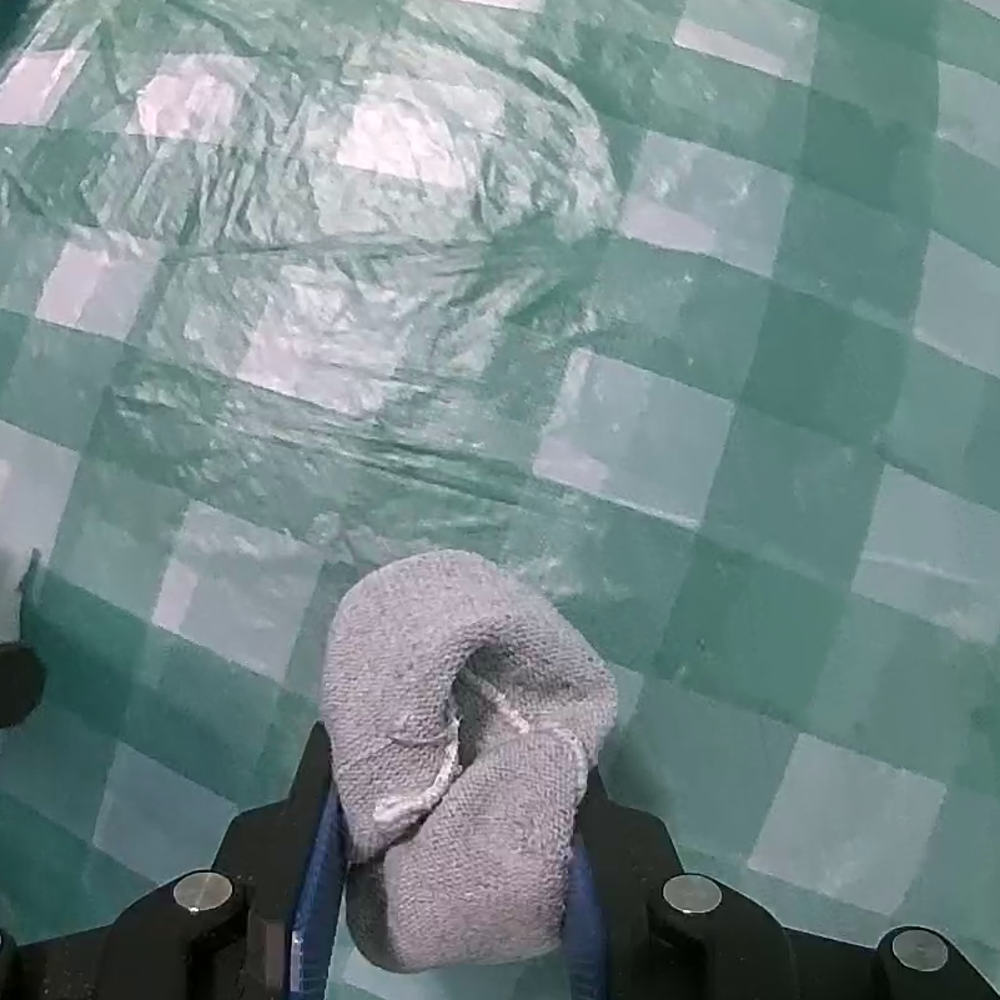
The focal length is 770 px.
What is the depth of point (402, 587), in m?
0.103
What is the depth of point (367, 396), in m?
0.163
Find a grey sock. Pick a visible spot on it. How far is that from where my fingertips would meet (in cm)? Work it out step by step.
Where the fingertips would meet: pixel (452, 770), depth ≈ 12.9 cm
Grey sock: pixel (467, 708), depth ≈ 10.5 cm
Ahead = object depth - fingertip depth = 10.5 - 12.9 = -2.4 cm
Right of the fingertips ≈ 0.2 cm
Down from the fingertips ≈ -1.6 cm
Straight-line distance = √(ahead² + right² + down²) = √((-2.4)² + 0.2² + (-1.6)²) = 2.9 cm
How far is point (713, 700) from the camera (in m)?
0.146
